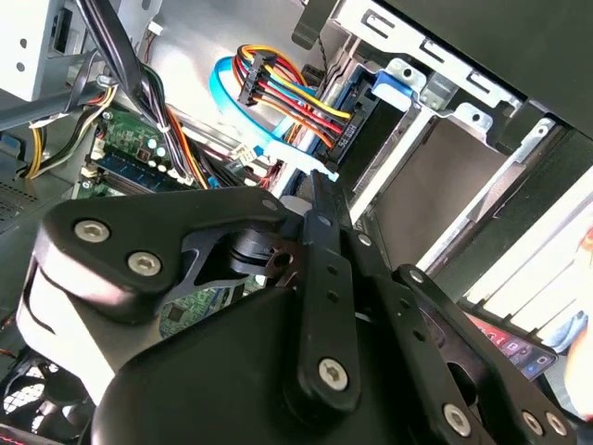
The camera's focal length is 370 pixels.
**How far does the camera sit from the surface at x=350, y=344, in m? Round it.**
0.07 metres

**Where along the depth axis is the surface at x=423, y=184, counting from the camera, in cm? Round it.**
27 centimetres

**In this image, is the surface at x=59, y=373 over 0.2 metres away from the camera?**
yep

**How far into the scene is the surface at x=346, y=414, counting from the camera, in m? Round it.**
0.06 metres

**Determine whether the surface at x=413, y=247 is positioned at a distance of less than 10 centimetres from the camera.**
nope

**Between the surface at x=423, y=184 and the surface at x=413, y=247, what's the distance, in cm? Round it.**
5 centimetres

